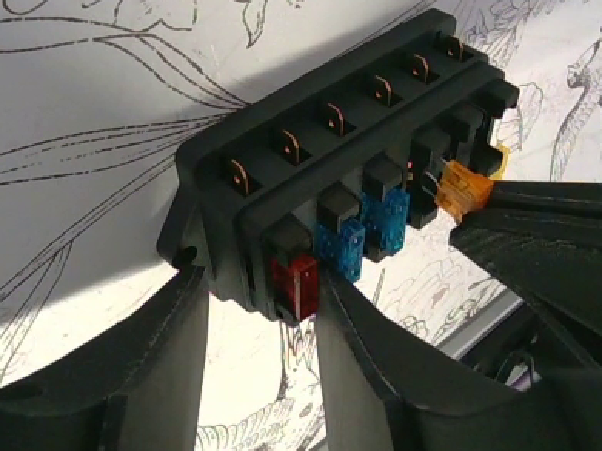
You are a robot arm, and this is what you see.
Prompt: In the approach direction, what's the distance between the fingertips and the yellow fuse @ x=461, y=193?
Response: approximately 1.8cm

Prompt: Work out how far left or right the yellow fuse @ x=461, y=193 is from the claw.
Response: right 5.5cm

